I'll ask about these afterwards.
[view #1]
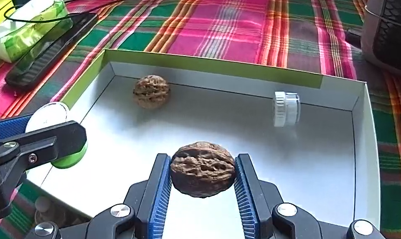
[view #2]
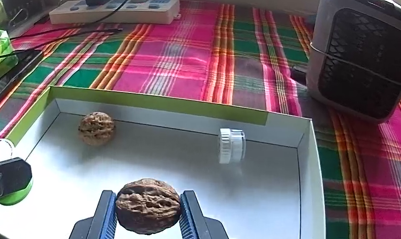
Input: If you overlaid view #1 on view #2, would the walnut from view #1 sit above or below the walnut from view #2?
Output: above
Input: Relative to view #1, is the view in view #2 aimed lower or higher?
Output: higher
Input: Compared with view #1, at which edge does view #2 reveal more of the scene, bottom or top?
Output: top
